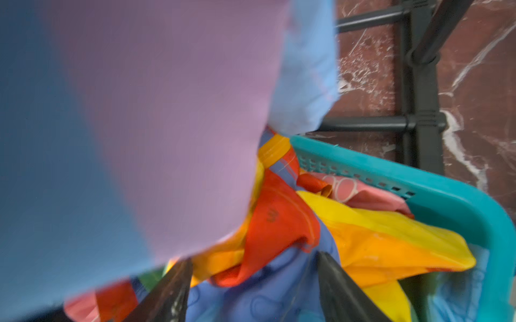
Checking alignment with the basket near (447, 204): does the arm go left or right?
right
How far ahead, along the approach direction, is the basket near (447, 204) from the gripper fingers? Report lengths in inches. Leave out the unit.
1.9
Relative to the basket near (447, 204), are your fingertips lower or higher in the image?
lower
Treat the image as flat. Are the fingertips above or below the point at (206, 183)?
below
